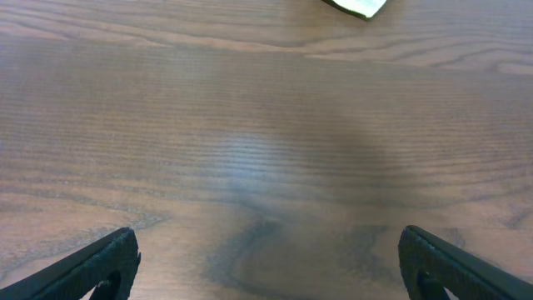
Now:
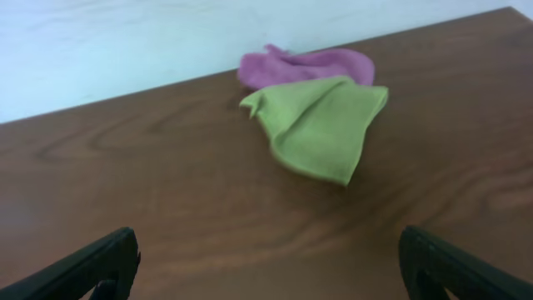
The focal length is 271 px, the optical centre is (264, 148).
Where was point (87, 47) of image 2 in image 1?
out of view
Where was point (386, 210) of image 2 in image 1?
[399, 47]
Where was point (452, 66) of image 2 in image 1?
out of view
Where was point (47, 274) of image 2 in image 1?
on the gripper
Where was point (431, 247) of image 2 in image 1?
on the gripper
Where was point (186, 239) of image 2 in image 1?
[190, 20]
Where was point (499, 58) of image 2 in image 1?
out of view
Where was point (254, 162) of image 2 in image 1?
out of view
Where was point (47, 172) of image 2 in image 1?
out of view
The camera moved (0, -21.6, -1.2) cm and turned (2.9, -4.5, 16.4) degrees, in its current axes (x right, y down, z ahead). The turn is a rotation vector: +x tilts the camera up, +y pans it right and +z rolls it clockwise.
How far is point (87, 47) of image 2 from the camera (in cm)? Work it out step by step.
In image 1: out of view, so can't triangulate
Depth by eye ≈ 45.5 cm
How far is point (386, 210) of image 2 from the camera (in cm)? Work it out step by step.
In image 1: (399, 47)
Lens distortion: small
With the camera's turn undone = (399, 47) rotated by (-2.9, 4.5, -16.4) degrees = (390, 21)
Shift in y = 21 - 210 = -189 px
Pixels from centre = 21 - 148 = -127 px
Depth = (focal length * move down - pixels from centre * move ahead) / shift = (271 * (-21.6) - (-127) * (-1.2)) / (-189) = (-5853.6 - 152.4) / (-189) = -6006 / (-189) = 31.8 cm
